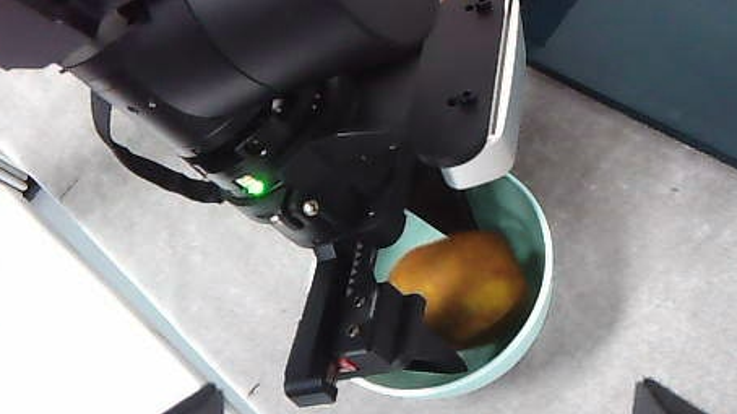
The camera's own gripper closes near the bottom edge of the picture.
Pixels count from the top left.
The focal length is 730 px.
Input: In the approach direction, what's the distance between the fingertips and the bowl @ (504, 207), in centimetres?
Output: Still 22.5 cm.
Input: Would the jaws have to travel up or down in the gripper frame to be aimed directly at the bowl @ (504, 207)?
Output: Go down.
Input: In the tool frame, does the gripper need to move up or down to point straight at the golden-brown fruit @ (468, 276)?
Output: Move the gripper down.
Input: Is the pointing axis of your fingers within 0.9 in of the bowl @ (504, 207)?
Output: No
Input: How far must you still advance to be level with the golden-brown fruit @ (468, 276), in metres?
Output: 0.193 m along the approach axis.
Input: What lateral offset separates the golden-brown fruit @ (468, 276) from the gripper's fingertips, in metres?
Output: I'd say 0.017 m right.
